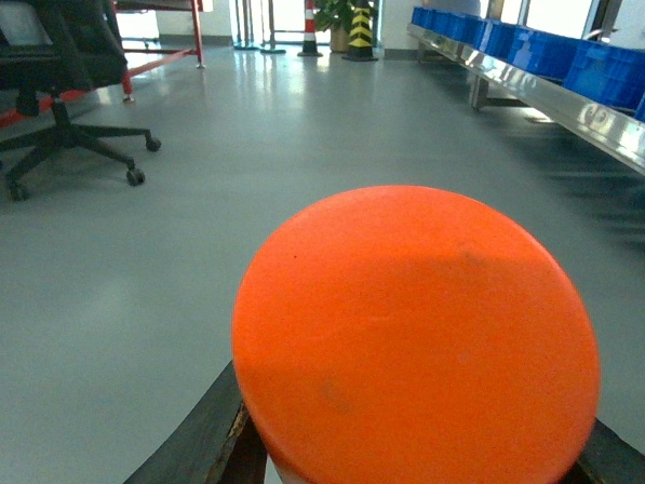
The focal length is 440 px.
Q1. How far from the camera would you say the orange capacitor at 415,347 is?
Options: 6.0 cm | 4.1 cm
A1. 6.0 cm

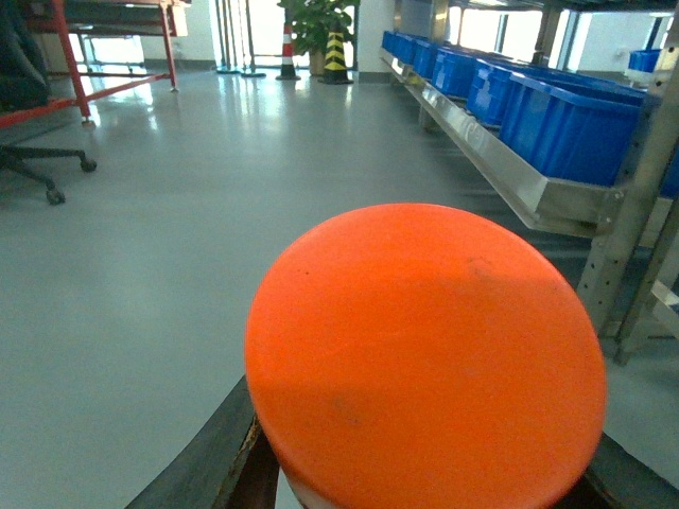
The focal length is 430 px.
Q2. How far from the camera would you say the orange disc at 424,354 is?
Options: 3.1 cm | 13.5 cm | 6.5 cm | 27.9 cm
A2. 6.5 cm

